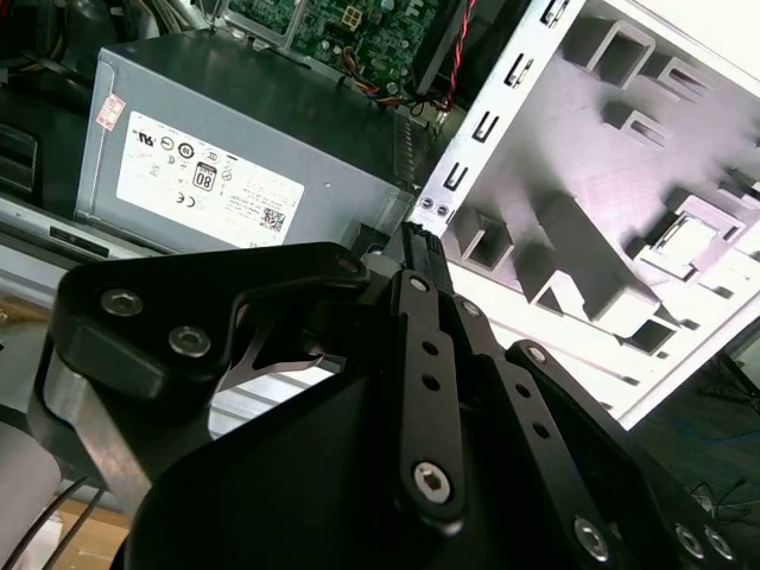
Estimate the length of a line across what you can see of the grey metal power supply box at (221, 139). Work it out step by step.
Real size ≈ 16.6 cm
Endpoints: (85, 147), (397, 130)
Size in the image = √((397 - 85)² + (147 - 130)²) = 312 px
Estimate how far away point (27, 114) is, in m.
0.31
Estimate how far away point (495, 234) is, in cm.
36.6
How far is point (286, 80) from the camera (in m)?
0.27
